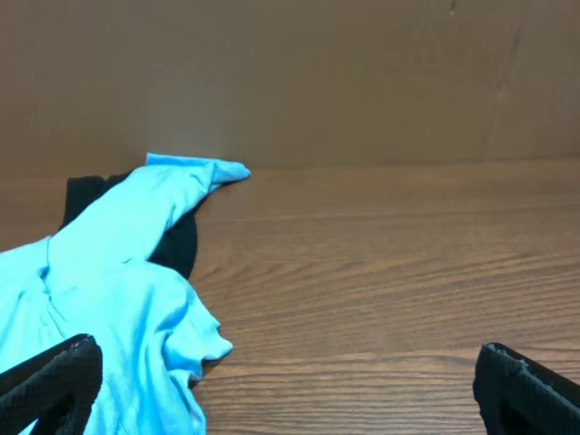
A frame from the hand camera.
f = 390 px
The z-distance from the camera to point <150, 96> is 22 inches.
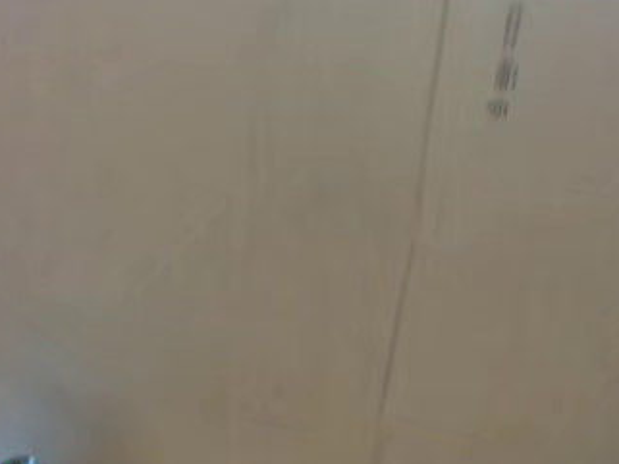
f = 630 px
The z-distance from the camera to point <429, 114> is 19 inches.
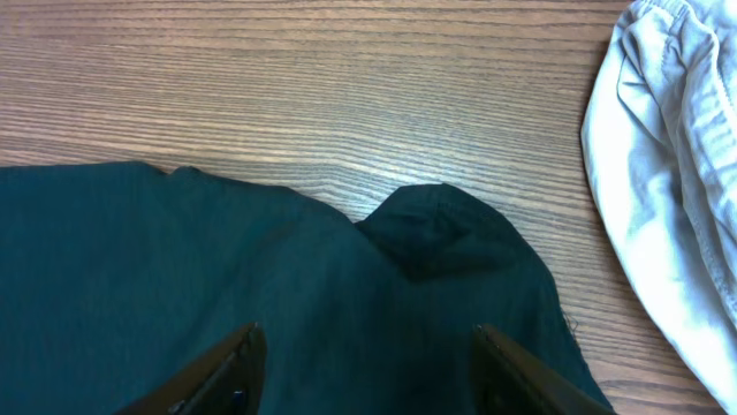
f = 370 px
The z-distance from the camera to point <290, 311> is 8 inches.
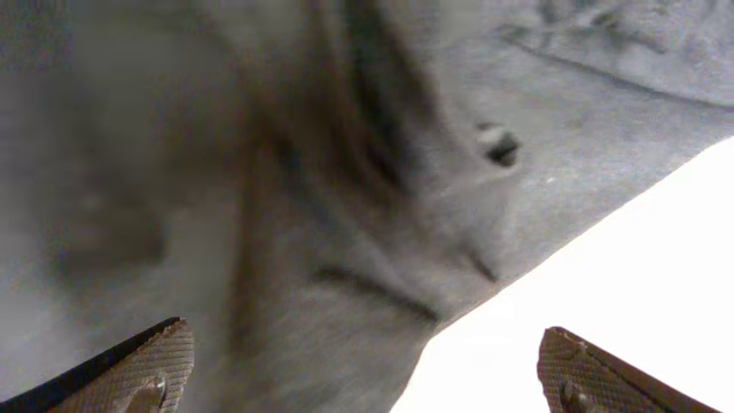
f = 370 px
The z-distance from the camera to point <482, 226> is 6 inches.
